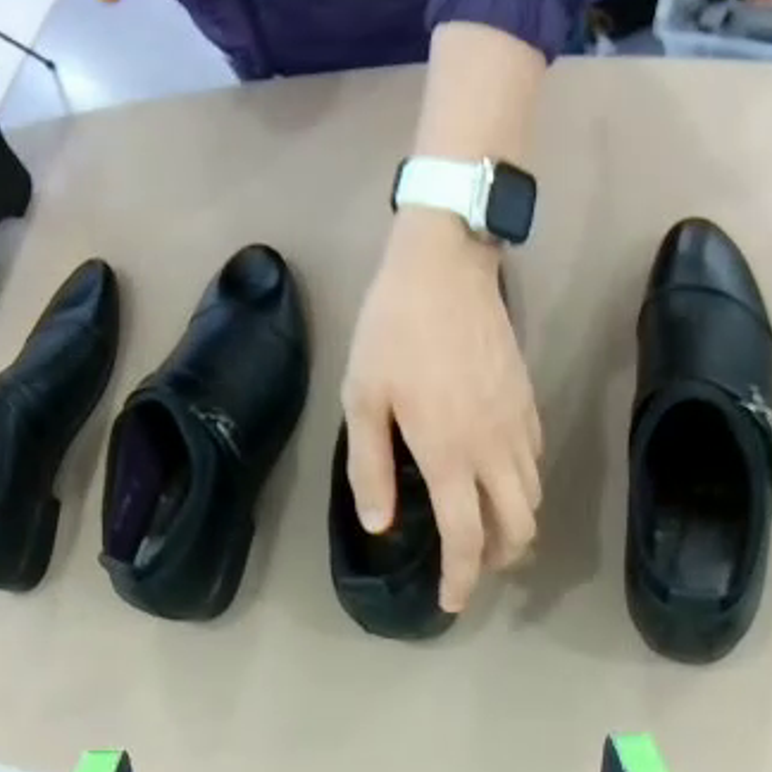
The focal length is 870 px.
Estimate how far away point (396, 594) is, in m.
0.456
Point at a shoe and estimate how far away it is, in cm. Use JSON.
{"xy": [203, 427], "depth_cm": 50.9}
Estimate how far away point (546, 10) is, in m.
0.428
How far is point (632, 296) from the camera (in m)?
0.531
